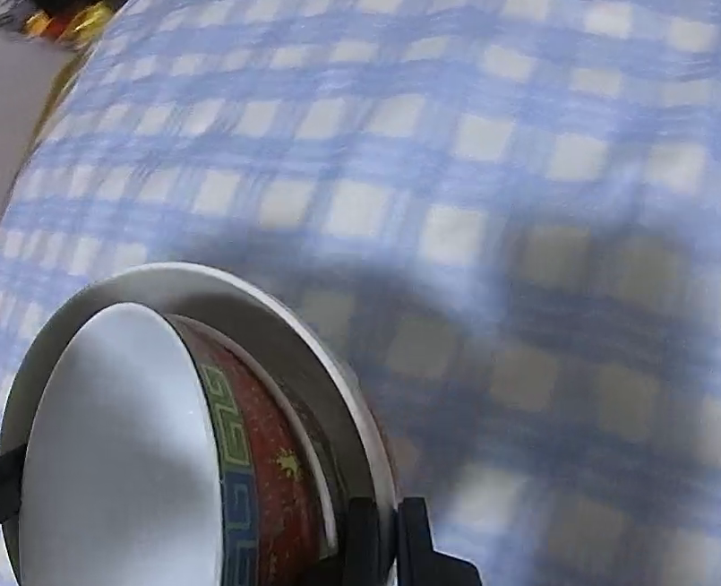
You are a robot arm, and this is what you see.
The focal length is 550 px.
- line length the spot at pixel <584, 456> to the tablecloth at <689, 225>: 108 millimetres
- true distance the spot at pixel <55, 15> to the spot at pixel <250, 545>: 1132 millimetres
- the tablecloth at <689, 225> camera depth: 206 millimetres
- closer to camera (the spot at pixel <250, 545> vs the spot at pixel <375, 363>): The spot at pixel <250, 545>
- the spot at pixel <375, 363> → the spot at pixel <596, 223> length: 114 millimetres
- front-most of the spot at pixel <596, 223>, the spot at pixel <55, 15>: The spot at pixel <596, 223>
